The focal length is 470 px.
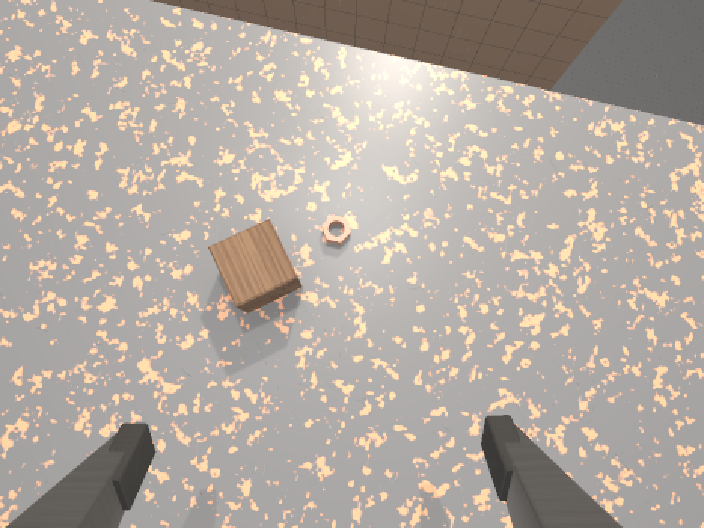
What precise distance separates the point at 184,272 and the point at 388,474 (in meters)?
0.174

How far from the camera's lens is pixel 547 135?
1.045ft

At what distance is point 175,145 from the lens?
30.9 centimetres

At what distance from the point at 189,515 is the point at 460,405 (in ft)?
0.559

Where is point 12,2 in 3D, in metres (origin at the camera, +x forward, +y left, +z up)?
(0.325, 0.226, 0.174)

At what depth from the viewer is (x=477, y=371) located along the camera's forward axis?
28.6 cm

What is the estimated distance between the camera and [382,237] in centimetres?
30.1

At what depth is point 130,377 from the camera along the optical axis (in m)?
0.279

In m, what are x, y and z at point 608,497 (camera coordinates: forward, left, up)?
(0.273, -0.154, -0.140)

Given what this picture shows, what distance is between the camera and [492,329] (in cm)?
29.1

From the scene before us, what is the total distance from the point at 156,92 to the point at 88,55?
5.2 centimetres

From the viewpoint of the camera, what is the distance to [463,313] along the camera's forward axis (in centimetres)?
29.3

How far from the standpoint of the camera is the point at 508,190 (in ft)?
1.016

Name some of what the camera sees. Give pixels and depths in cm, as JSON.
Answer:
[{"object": "cube", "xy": [255, 267], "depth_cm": 25.7}, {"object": "nut", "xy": [336, 222], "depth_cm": 29.7}]
